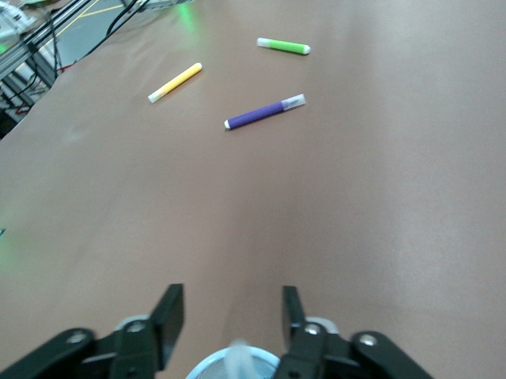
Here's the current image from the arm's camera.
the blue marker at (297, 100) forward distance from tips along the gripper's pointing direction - 33.8 centimetres
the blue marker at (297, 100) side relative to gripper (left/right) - right
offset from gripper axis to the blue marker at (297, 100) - right: 8.1 centimetres, up: 16.4 centimetres
